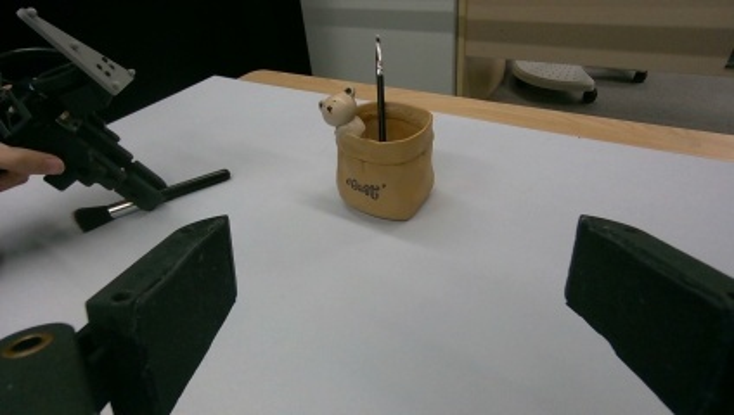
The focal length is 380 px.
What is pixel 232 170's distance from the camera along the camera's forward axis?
41.6 cm

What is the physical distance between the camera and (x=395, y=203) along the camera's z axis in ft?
0.991

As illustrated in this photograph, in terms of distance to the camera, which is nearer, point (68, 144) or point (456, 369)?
point (456, 369)

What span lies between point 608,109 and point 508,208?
1.700 meters

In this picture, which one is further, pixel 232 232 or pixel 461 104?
pixel 461 104

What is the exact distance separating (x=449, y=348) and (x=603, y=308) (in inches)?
5.91

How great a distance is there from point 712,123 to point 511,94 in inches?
31.34

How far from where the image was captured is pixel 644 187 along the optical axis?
0.314 m

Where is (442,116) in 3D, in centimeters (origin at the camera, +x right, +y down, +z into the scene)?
(9.3, -11.0, 45.8)

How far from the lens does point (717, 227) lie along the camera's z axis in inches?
10.70

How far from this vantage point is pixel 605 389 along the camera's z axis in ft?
0.639

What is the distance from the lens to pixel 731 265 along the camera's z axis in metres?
0.245

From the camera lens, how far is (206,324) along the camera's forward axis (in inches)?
3.14

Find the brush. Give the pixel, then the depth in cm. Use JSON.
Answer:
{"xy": [123, 208], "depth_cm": 36.6}

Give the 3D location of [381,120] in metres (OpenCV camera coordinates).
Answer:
(0.013, -0.073, 0.316)

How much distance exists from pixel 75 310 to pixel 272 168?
211mm

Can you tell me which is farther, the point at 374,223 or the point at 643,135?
the point at 643,135

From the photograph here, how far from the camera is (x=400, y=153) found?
275mm
